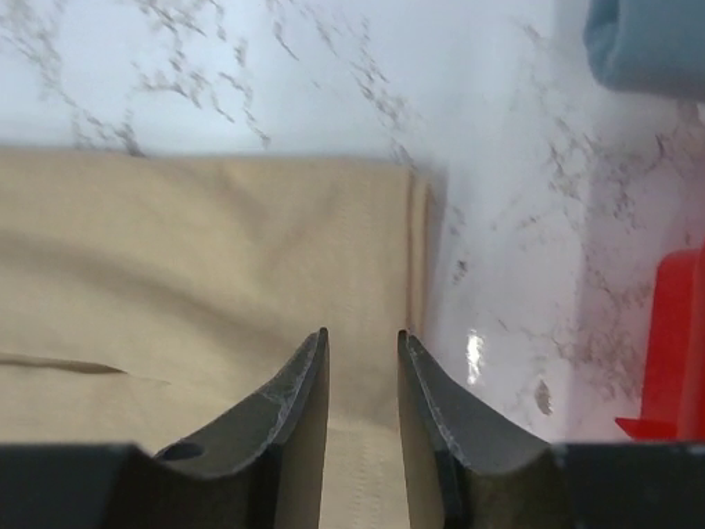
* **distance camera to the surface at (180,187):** 8.1 inches
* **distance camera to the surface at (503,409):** 7.7 inches
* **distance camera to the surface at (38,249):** 8.5 inches
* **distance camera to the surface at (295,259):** 8.0 inches
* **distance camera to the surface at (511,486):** 1.7 inches
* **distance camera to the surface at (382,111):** 7.7 inches
